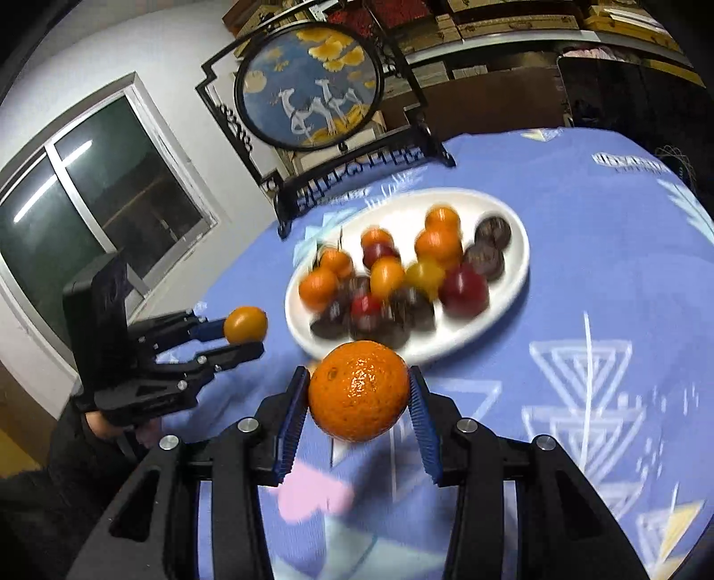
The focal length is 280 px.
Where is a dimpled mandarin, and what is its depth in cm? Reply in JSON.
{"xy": [358, 390], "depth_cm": 10.3}
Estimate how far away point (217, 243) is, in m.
1.321
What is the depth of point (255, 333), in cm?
20.3
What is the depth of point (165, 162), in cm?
105.6
